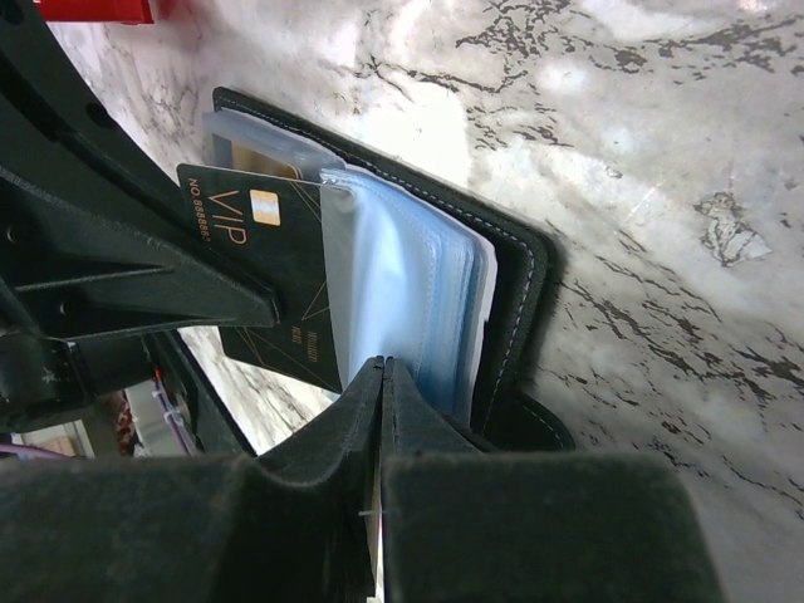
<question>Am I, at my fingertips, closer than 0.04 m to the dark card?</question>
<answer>No</answer>
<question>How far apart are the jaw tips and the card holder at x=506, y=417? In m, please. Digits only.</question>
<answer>0.042</answer>
